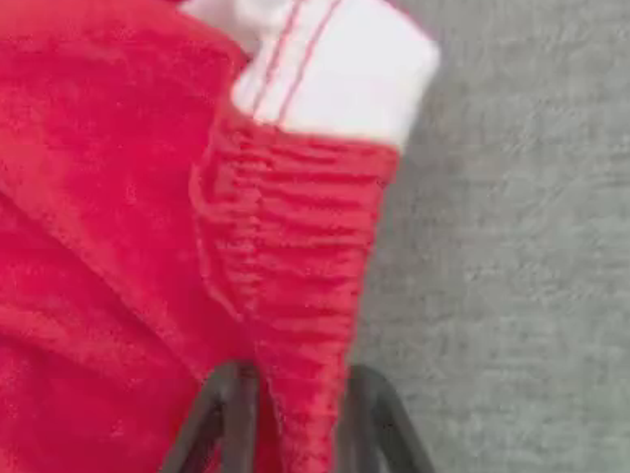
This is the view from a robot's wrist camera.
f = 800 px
The camera is separated from the spot at pixel column 496, row 223 by four inches.
Along the camera's viewing axis, the spot at pixel column 525, row 218 is four inches out.
Ranking the spot at pixel column 254, row 301 and the spot at pixel column 129, row 138 by depth, the farther comes out as the spot at pixel column 129, row 138.
